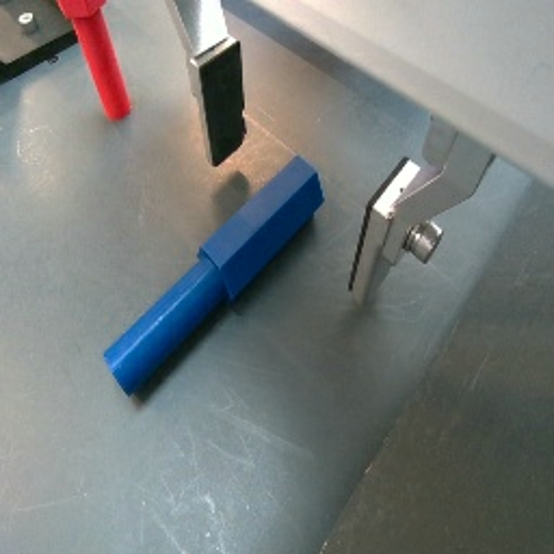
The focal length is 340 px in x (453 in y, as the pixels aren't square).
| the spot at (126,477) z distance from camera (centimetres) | 11 |
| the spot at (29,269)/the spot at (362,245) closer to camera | spot at (362,245) |
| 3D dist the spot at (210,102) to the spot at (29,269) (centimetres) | 10 |
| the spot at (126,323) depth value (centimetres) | 14 |
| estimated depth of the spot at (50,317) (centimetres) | 14 |
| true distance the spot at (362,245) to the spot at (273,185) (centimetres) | 4 |
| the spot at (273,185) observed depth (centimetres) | 14 |
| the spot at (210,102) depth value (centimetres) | 15 |
